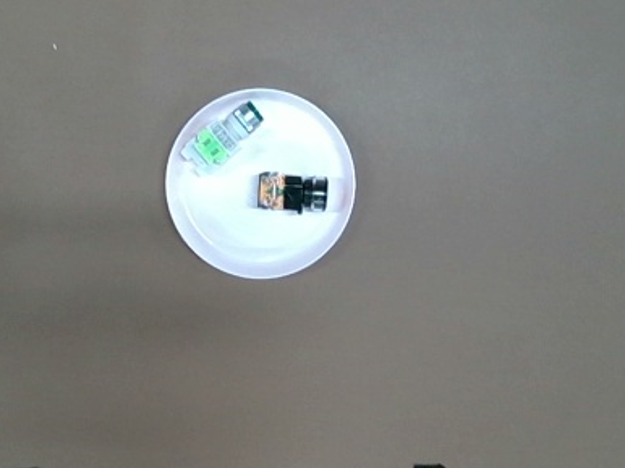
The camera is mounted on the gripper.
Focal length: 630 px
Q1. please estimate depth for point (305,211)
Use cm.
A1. 62.4 cm

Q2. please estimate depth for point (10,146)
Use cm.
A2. 60.3 cm

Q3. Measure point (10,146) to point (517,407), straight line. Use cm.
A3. 58.7 cm

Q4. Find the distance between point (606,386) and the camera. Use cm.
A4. 67.7 cm

